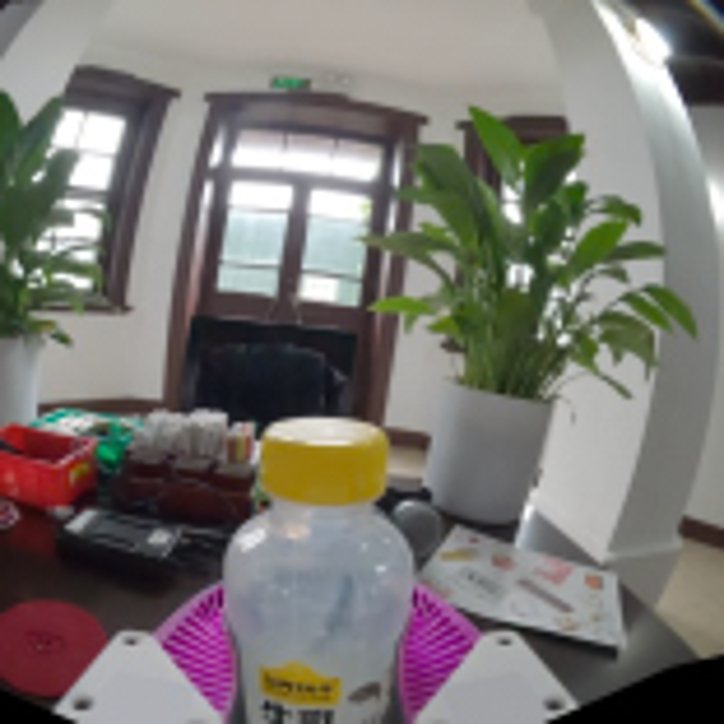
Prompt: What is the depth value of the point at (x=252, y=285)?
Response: 4.59 m

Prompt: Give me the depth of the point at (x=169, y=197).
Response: 3.96 m

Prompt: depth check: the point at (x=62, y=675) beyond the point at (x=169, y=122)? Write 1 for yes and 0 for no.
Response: 0

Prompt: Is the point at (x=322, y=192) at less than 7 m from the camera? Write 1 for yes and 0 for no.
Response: 1

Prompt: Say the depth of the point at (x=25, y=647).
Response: 0.18 m

